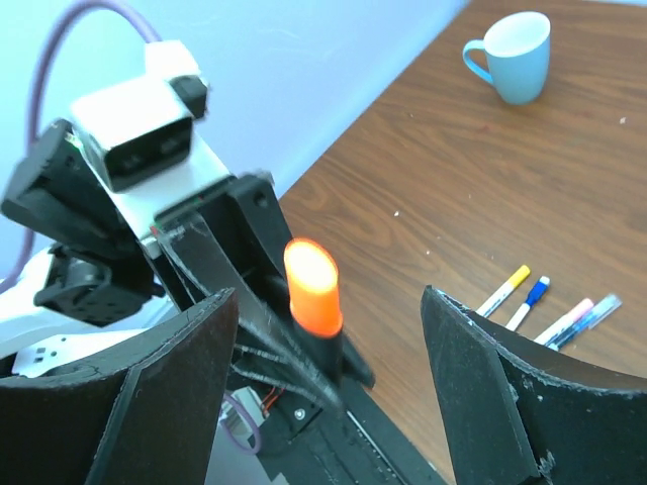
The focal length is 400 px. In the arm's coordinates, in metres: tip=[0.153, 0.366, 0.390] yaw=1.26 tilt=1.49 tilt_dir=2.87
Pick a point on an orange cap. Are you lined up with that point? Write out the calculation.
Orange cap: pixel (310, 268)
Where the gripper would land if it went straight down: (327, 296)
Error right in the image ≈ -0.004 m
Error up in the image ≈ 0.008 m
Image right, in the arm's axes = (cos(yaw), sin(yaw)) = (cos(1.26), sin(1.26)) = (0.306, 0.952)
Image up, in the arm's axes = (-sin(yaw), cos(yaw)) = (-0.952, 0.306)
Move = error right × image right + error up × image up = -0.004 × (0.306, 0.952) + 0.008 × (-0.952, 0.306) = (-0.009, -0.001) m
Target = tip + move = (0.153, 0.366) + (-0.009, -0.001) = (0.144, 0.365) m
Distance to move = √((-0.009)² + (-0.001)²) = 0.009 m
Lined up (within 0.02 m)? 0.009 < 0.02, so yes
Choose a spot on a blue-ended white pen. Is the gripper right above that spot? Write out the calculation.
Blue-ended white pen: pixel (610, 303)
Where the gripper would land if it went straight down: (327, 296)
Error right in the image ≈ 0.160 m
Error up in the image ≈ 0.123 m
Image right, in the arm's axes = (cos(yaw), sin(yaw)) = (cos(1.26), sin(1.26)) = (0.306, 0.952)
Image up, in the arm's axes = (-sin(yaw), cos(yaw)) = (-0.952, 0.306)
Move = error right × image right + error up × image up = 0.160 × (0.306, 0.952) + 0.123 × (-0.952, 0.306) = (-0.068, 0.190) m
Target = tip + move = (0.153, 0.366) + (-0.068, 0.190) = (0.085, 0.556) m
Distance to move = √((-0.068)² + 0.190²) = 0.202 m
Lined up (within 0.02 m)? 0.202 ≥ 0.02, so no
